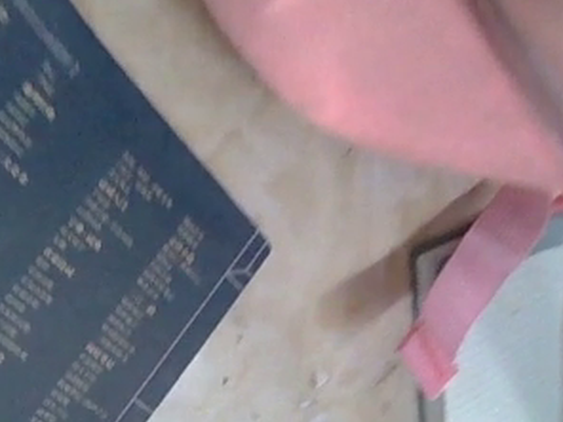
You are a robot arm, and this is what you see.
- point 267,126 camera distance: 10.0 inches
- more remote of point 58,308 and point 263,360: point 263,360
- distance camera to point 191,270: 9.1 inches
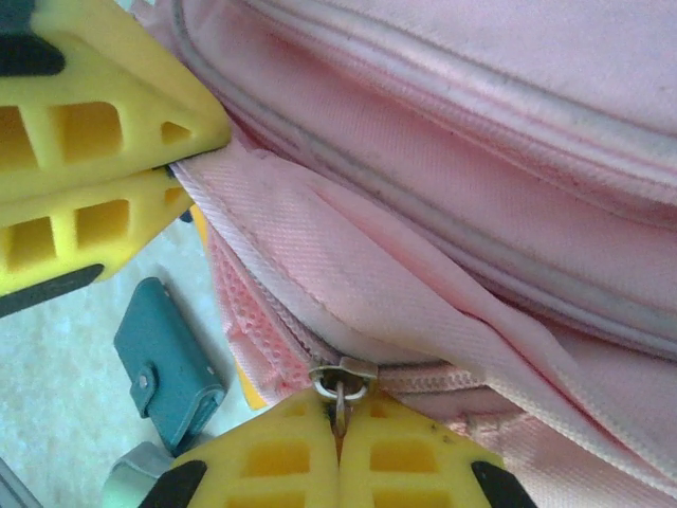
- point 562,418 camera distance: 2.7 inches
- more remote of point 52,441 and point 93,149: point 52,441
- distance camera to point 186,430: 10.9 inches
